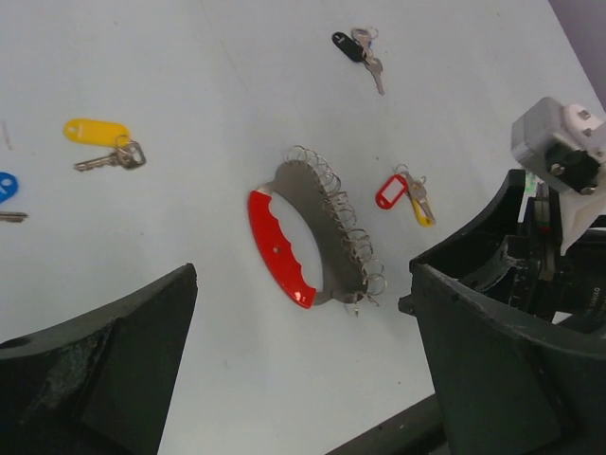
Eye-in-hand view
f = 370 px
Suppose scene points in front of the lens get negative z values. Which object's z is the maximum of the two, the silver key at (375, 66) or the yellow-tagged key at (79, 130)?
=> The yellow-tagged key.
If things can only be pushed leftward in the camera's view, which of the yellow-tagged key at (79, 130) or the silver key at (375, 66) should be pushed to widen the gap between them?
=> The yellow-tagged key.
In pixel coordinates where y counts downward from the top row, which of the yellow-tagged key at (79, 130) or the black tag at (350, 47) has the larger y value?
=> The yellow-tagged key.
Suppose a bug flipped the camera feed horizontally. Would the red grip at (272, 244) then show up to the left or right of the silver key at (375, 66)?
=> Right.
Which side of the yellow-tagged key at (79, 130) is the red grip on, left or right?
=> Right.
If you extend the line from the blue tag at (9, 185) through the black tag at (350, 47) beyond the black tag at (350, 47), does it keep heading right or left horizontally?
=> Right.
